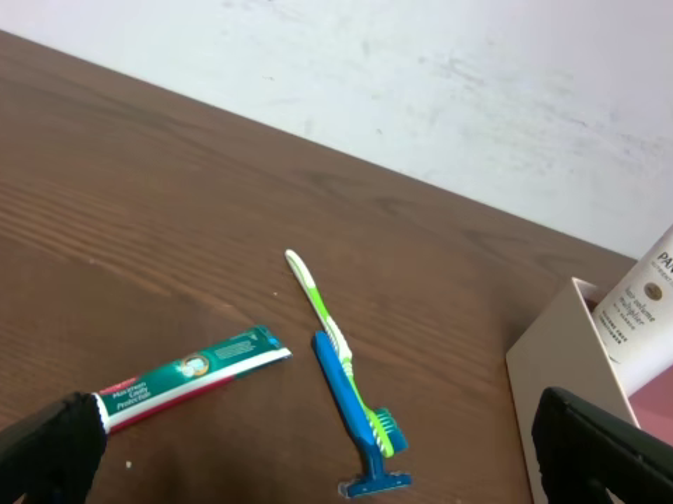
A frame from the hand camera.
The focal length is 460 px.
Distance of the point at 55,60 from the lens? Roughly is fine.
54 cm

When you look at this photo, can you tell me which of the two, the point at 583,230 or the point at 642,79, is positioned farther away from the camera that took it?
the point at 583,230

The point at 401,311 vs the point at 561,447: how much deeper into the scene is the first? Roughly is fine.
30 cm

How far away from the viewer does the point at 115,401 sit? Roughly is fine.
22 cm

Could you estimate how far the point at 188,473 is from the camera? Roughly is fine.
23 cm

